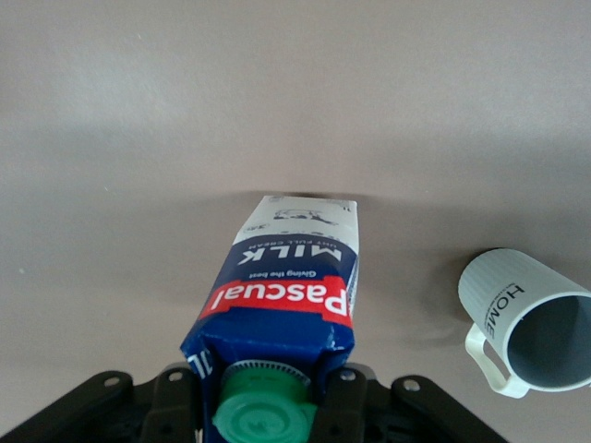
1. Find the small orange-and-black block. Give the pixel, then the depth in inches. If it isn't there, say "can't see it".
can't see it
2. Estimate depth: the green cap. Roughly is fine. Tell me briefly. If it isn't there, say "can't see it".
Around 4 inches.
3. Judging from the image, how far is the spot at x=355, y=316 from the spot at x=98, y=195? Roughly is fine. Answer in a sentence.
I'd say 11 inches.
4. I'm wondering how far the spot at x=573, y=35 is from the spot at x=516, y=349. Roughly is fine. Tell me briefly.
Roughly 10 inches in a straight line.
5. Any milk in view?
yes
